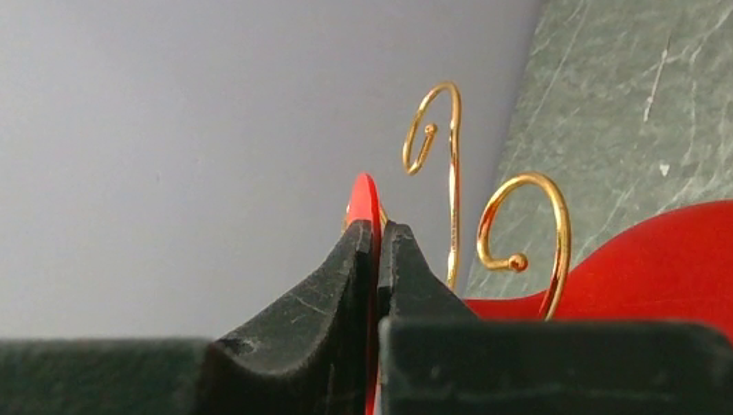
Input: Is point (x=517, y=160) more remote from the camera than point (x=286, y=327)? Yes or no?
Output: yes
Input: Is distance camera to point (x=275, y=133) smaller than 100 cm? Yes or no?
Output: yes
Input: How far off is point (x=222, y=305) from whoever took this picture in cm? Tell me briefly.
Output: From where the picture was taken, point (x=222, y=305) is about 82.1 cm away.
Input: distance camera point (x=625, y=4)
(Unit: cm) Tell me briefly.
Output: Point (x=625, y=4) lies at roughly 66.6 cm from the camera.
Input: From the camera, how far is point (x=186, y=320) in cm? Tell me briefly.
Output: In this image, the depth of point (x=186, y=320) is roughly 81.1 cm.
Input: How far apart are point (x=286, y=327) and point (x=193, y=248) in real space, point to point in cm? Tell me briefly.
Output: The estimated distance from point (x=193, y=248) to point (x=286, y=327) is 74.7 cm.
